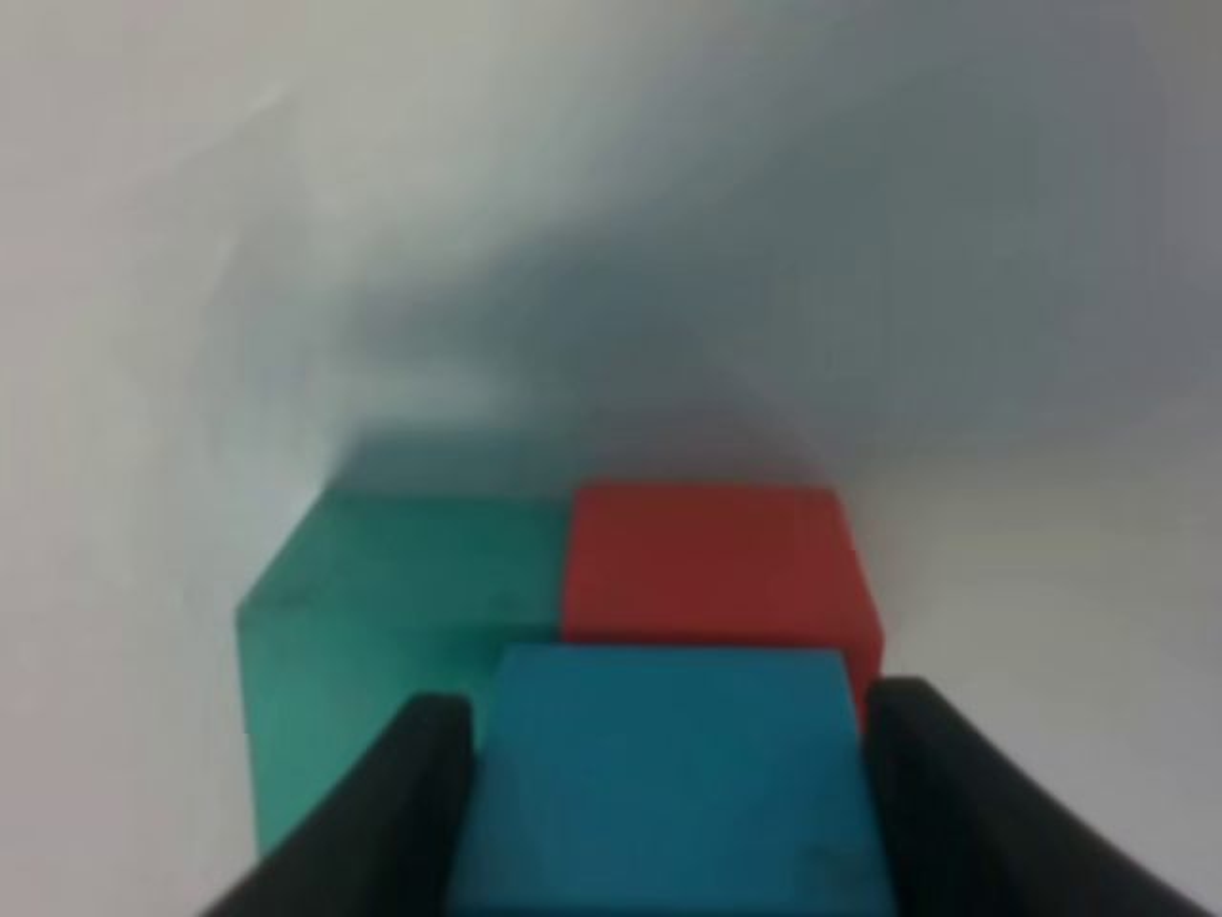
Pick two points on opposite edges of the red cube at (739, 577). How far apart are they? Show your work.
Actual size ≈ 4.4 cm
Opposite edges: (570, 527), (877, 619)
Size in the image = √((877 − 570)² + (619 − 527)²) = 320 px
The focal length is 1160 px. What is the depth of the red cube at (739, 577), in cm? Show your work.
Depth = focal length × actual size / size in the image = 1160 × 4.4 / 320 = 15.9 cm
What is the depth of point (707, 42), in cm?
15.6
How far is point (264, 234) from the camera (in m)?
0.166
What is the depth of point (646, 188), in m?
0.163
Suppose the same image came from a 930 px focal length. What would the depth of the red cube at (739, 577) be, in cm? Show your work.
Depth = focal length × actual size / size in the image = 930 × 4.4 / 320 = 12.8 cm
